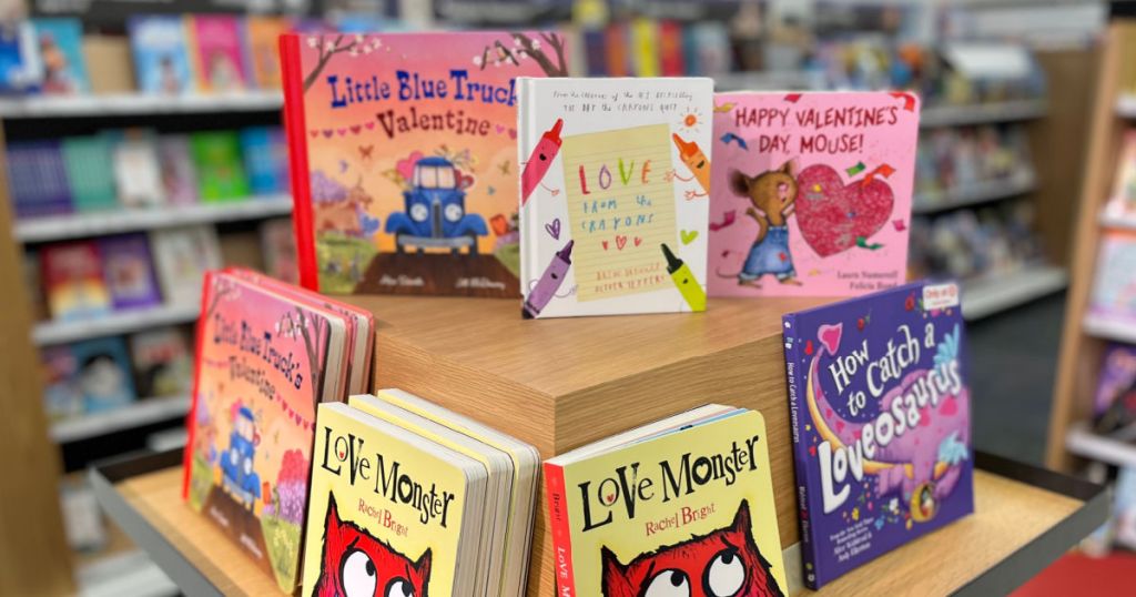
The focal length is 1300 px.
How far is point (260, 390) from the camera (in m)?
1.011
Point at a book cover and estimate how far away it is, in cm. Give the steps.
Location: (257, 415)
Edge pixels: (255, 563), (261, 290)
Apparent span = √((261 - 255)² + (563 - 290)²) = 273 px
Physical span ≈ 21.1 cm
Depth = focal length · physical span / apparent span = 1300 · 21.1 / 273 = 100.5 cm
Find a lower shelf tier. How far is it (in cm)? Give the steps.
Location: (923, 566)
Edge pixels: (98, 498), (1086, 533)
Apparent span = √((1086 - 98)² + (533 - 498)²) = 989 px
Physical span ≈ 79.0 cm
Depth = focal length · physical span / apparent span = 1300 · 79.0 / 989 = 103.8 cm
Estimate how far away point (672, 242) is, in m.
0.992
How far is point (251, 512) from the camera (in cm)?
100.8
